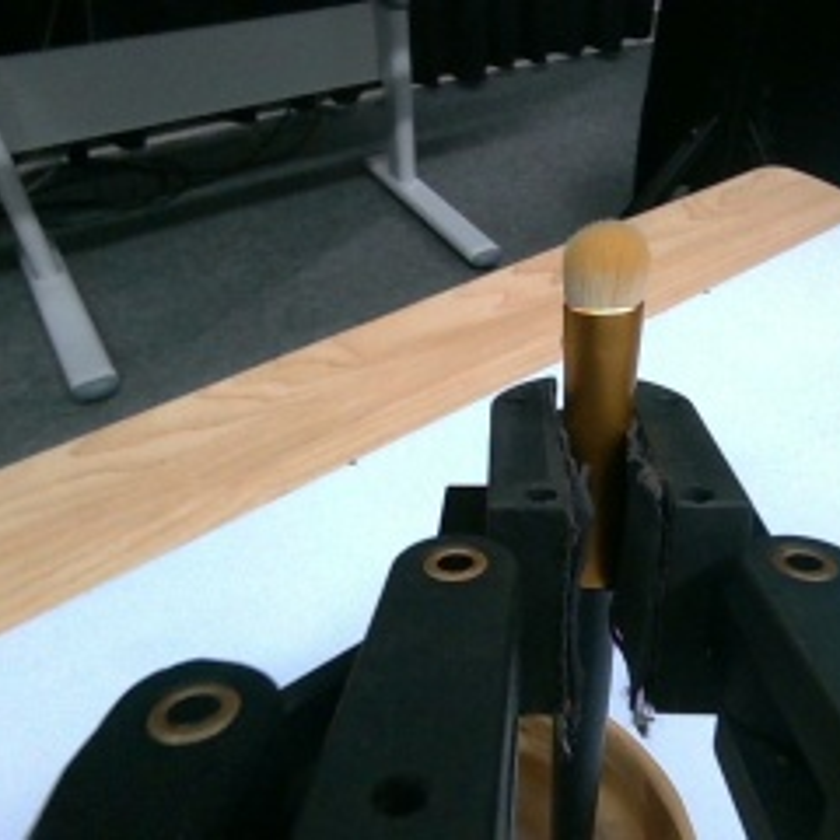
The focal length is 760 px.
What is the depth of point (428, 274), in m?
1.505
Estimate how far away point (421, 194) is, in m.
1.645
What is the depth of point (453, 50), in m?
2.115
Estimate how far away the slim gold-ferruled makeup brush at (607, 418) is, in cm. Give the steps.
Actual size ≈ 4.6 cm
Edge pixels: (607, 222), (607, 586)
Apparent size = 586 - 222 = 364 px
Depth = focal length · actual size / apparent size = 760 · 4.6 / 364 = 9.6 cm
